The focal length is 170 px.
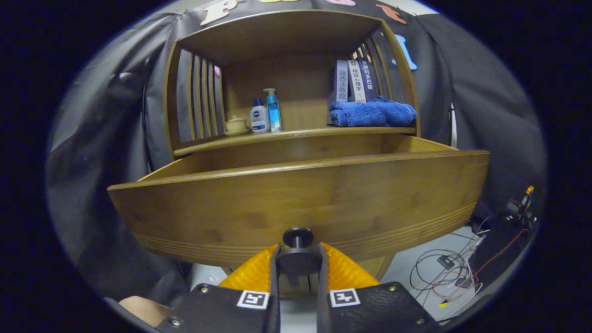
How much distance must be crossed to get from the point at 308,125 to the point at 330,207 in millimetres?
554

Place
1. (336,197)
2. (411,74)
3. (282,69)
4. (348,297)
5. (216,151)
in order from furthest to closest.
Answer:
1. (282,69)
2. (216,151)
3. (411,74)
4. (336,197)
5. (348,297)

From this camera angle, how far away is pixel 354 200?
14.6 centimetres

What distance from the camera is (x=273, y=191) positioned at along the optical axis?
0.466 ft

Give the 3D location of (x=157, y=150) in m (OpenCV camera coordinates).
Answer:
(-0.617, -0.100, 0.578)

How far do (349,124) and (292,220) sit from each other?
0.245m

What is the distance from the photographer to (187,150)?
317mm

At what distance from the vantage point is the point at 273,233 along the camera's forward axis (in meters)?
0.152

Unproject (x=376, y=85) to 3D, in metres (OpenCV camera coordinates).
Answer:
(0.236, -0.286, 0.418)

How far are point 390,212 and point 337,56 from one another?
2.345ft

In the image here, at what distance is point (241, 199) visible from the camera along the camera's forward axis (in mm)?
144

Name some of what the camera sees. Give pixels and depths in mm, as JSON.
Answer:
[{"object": "blue pump bottle", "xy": [273, 109], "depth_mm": 561}, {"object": "wooden drawer", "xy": [296, 196], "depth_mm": 143}, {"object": "folded blue towel", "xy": [372, 114], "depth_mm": 296}, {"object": "small cup", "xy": [235, 125], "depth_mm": 544}, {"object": "countertop", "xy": [296, 135], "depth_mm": 299}]

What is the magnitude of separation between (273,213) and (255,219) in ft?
0.063

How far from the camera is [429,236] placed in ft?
0.527

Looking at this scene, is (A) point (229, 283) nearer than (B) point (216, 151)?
Yes

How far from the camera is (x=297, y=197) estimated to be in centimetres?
14.4

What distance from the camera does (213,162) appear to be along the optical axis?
0.418 meters

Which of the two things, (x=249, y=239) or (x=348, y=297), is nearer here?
(x=348, y=297)
